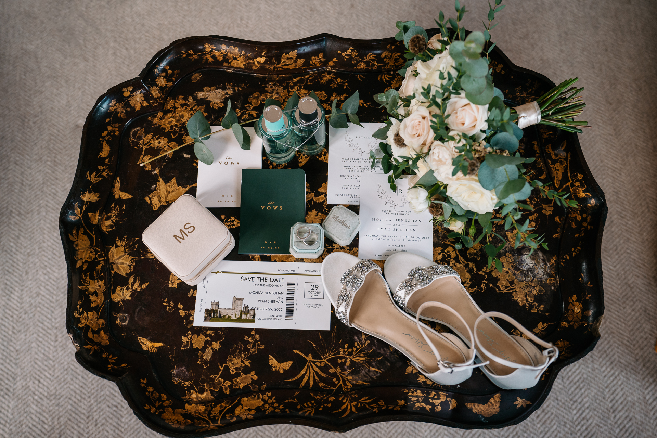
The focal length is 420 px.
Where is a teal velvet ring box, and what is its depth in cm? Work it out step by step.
Position in the image: (342, 225)
Opposite edges: (338, 205), (344, 245)
Span in the image = sqrt((344 - 338)^2 + (245 - 205)^2) = 40 px
Physical span ≈ 6.2 cm
Distance = focal length * physical span / span in the image = 420 * 6.2 / 40 = 65.1 cm
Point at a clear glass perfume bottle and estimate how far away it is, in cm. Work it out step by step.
Position in the image: (309, 126)
Opposite edges: (307, 97), (312, 155)
Span in the image = sqrt((312 - 307)^2 + (155 - 97)^2) = 58 px
Physical span ≈ 8.7 cm
Distance = focal length * physical span / span in the image = 420 * 8.7 / 58 = 63.0 cm
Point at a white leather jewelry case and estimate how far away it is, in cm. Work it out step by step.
Position in the image: (189, 240)
Opposite edges: (156, 219), (220, 260)
Span in the image = sqrt((220 - 156)^2 + (260 - 219)^2) = 76 px
Physical span ≈ 11.0 cm
Distance = focal length * physical span / span in the image = 420 * 11.0 / 76 = 60.8 cm
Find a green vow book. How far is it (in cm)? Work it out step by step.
Position in the image: (270, 209)
Opposite edges: (257, 253), (282, 169)
Span in the image = sqrt((282 - 257)^2 + (253 - 169)^2) = 88 px
Physical span ≈ 14.0 cm
Distance = focal length * physical span / span in the image = 420 * 14.0 / 88 = 66.8 cm
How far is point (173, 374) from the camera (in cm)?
62.7
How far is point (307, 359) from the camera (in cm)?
62.9
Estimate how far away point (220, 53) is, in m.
0.711
